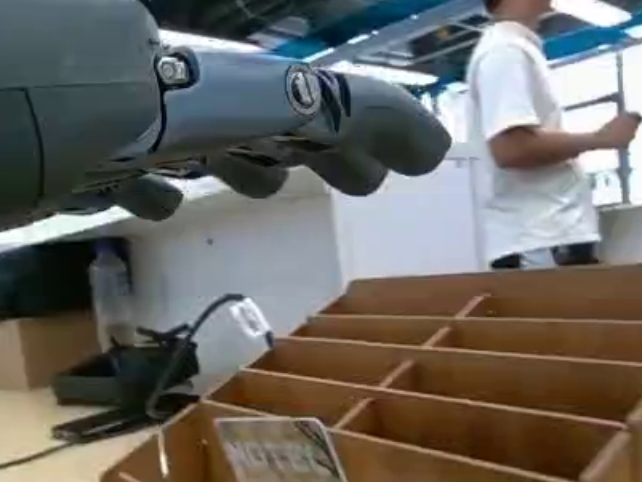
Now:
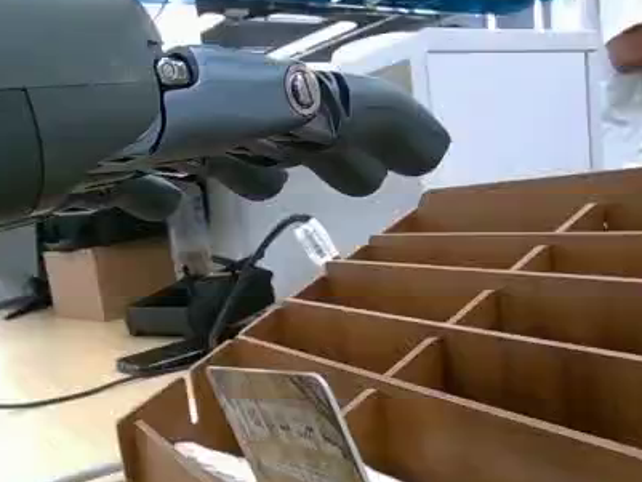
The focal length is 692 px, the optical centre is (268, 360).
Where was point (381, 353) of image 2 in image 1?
[327, 411]
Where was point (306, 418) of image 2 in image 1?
[302, 450]
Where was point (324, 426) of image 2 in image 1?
[317, 454]
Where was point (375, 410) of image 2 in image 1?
hidden
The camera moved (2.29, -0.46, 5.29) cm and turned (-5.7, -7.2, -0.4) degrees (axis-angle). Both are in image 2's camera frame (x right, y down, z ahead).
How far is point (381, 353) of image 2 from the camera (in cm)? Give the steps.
Same point in image 1: (327, 411)
Lens distortion: small
With the camera's turn undone = (327, 411) rotated by (5.7, 7.2, 0.4) degrees = (416, 343)
Parallax in x = 416 - 381 = 35 px
Pixels from centre = 416 - 268 = 148 px
Depth = (focal length * move right - pixels from centre * move ahead) / parallax = (692 * 2.29 - 148 * 5.29) / 35 = (1584.68 - 782.92) / 35 = 801.76 / 35 = 22.9 cm
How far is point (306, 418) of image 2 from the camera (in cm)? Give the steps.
Same point in image 1: (302, 450)
Lens distortion: small
With the camera's turn undone = (302, 450) rotated by (5.7, 7.2, 0.4) degrees = (389, 382)
Parallax in x = 389 - 306 = 83 px
Pixels from centre = 389 - 268 = 121 px
Depth = (focal length * move right - pixels from centre * move ahead) / parallax = (692 * 2.29 - 121 * 5.29) / 83 = (1584.68 - 640.09) / 83 = 944.59 / 83 = 11.4 cm
